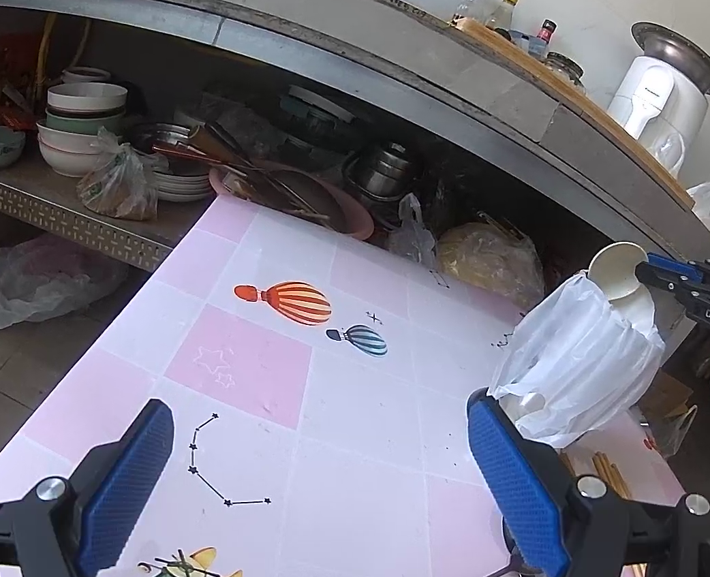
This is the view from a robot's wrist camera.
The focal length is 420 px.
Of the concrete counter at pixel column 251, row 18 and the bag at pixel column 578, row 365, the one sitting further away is the concrete counter.
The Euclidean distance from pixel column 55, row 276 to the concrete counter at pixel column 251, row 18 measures 76.2 centimetres.
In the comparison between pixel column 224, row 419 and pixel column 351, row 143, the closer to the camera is pixel column 224, row 419.
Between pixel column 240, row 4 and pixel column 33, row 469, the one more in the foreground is pixel column 33, row 469.
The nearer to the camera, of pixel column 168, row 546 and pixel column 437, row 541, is pixel column 168, row 546.
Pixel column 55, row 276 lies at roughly 77.8 centimetres from the camera.
